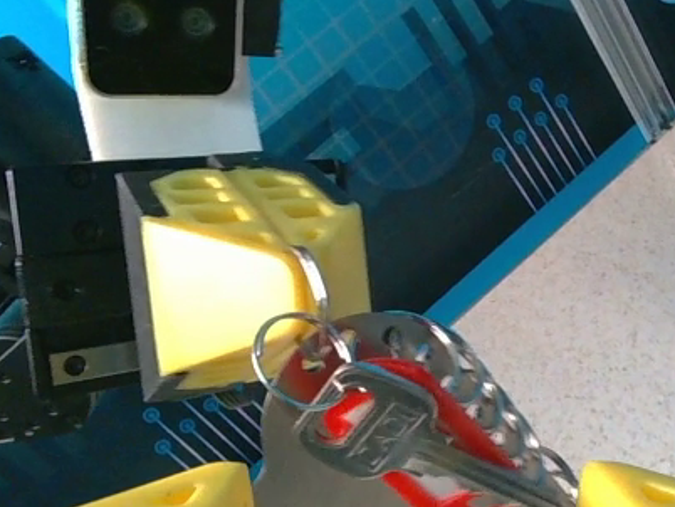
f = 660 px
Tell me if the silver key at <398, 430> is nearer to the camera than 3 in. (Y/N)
N
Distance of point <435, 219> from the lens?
about 81.6 cm
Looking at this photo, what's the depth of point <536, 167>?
about 83.5 cm
